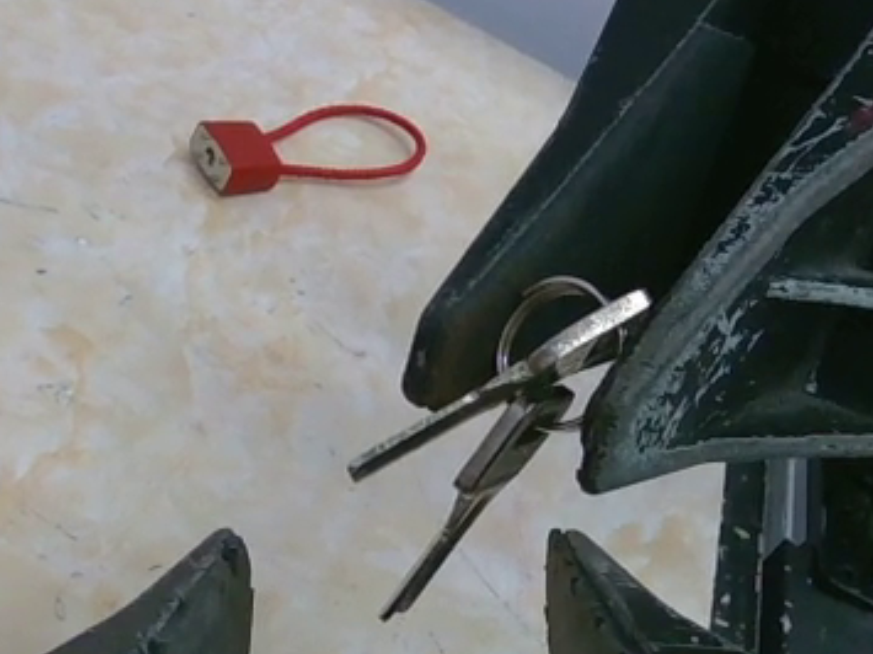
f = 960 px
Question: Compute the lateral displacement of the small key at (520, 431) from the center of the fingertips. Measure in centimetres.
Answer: right by 1.5 centimetres

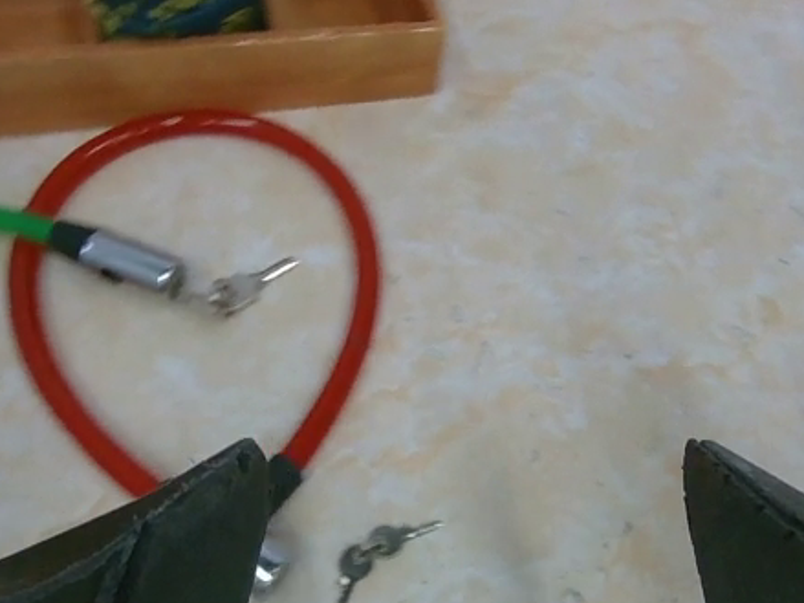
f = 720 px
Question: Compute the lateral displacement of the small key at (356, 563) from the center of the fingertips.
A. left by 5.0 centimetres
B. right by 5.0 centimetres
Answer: A

